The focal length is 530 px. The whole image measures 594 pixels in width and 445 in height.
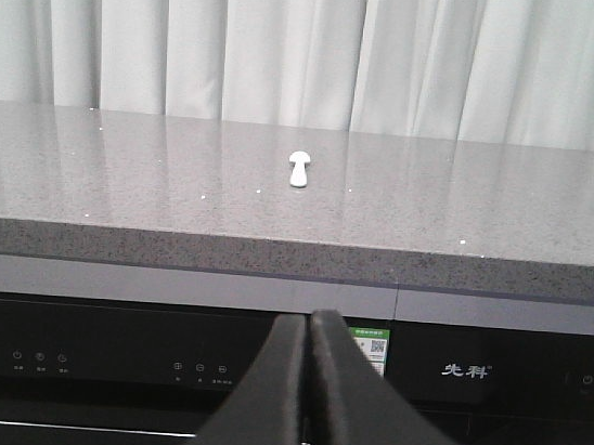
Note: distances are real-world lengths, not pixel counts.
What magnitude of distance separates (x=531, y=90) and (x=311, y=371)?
1158mm

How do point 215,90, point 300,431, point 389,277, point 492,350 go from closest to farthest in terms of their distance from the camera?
point 300,431, point 389,277, point 492,350, point 215,90

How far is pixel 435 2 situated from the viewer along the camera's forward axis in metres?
1.046

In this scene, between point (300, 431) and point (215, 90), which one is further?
point (215, 90)

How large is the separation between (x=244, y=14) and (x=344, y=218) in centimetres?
62.6

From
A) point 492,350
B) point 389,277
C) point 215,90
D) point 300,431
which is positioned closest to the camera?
point 300,431

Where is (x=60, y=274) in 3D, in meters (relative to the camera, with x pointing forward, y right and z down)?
(0.565, -0.244, 0.054)

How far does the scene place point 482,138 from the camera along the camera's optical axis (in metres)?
1.128

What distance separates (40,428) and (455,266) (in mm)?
478

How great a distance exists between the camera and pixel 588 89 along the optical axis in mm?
1097

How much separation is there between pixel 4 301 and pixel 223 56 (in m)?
0.689

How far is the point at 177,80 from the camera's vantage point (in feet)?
3.652

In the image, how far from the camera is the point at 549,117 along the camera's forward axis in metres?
1.124

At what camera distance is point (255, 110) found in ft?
3.718

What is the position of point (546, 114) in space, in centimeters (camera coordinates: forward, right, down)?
(112.3, 52.0, -22.6)

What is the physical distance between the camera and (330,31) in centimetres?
106.8

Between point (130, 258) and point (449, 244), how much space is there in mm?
327

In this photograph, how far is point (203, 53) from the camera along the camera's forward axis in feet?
3.584

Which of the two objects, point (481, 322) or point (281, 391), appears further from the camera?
point (481, 322)

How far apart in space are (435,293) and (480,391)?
0.135 meters

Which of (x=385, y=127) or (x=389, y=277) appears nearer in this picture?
(x=389, y=277)

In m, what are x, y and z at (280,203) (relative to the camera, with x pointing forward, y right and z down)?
(0.648, -0.020, -0.023)

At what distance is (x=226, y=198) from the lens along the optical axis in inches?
25.47
